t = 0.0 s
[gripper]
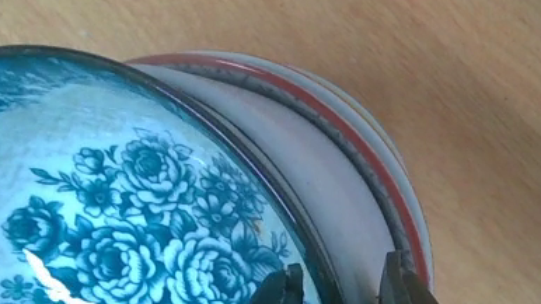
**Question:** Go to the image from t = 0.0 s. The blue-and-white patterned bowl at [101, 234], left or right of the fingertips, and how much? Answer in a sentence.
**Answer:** The left/right gap between the gripper fingers and the blue-and-white patterned bowl at [101, 234] measures 64 millimeters left.

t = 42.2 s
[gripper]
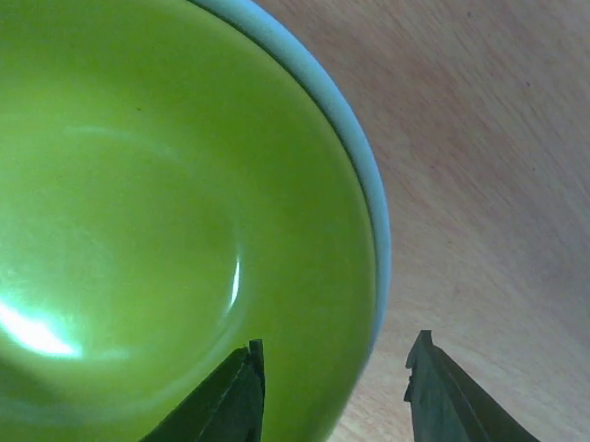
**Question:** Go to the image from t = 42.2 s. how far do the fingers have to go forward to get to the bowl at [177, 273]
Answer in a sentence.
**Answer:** Ignoring sideways offset, the bowl at [177, 273] is ahead of the fingertips along the tool axis by 45 millimeters.

